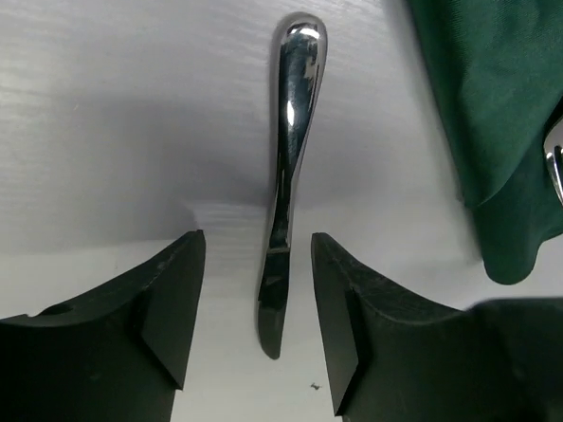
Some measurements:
**Question:** Say whether the silver knife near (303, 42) is less than 20 cm from the pincer tips. Yes or no?
**Answer:** yes

**Question:** How far in front of the end effector tip, along its axis, is the napkin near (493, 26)? Use cm. Leave out the unit.
**Answer:** 3.7

**Question:** Measure the sideways offset of the fork near (558, 141) from the jaws. Use cm. Leave out the unit. Count right as positive.
**Answer:** 14.6

**Question:** Is the robot's tool lined up with the napkin, allowing 5 cm of error? Yes or no?
**Answer:** no

**Question:** Is the gripper going to be short of the fork near (558, 141) even after moving 4 cm in the direction it points? Yes or no?
**Answer:** yes

